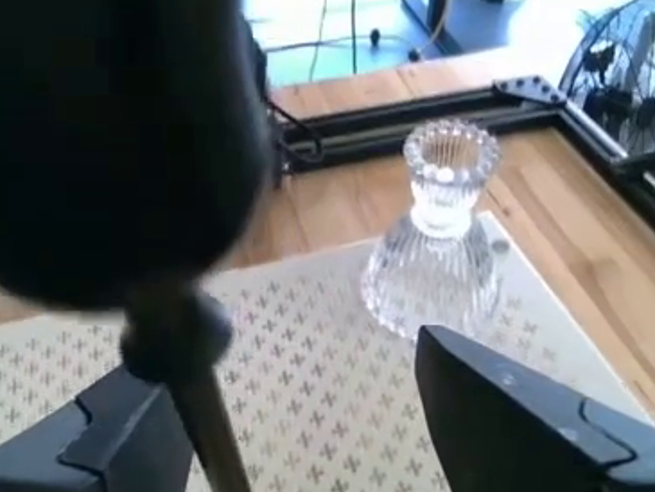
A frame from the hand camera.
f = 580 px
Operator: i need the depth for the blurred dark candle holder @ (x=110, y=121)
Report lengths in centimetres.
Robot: 4.4
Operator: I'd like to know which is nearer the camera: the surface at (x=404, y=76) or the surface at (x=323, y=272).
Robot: surface at (x=323, y=272)
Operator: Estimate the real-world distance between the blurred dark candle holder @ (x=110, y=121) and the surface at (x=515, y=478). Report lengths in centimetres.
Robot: 6.5
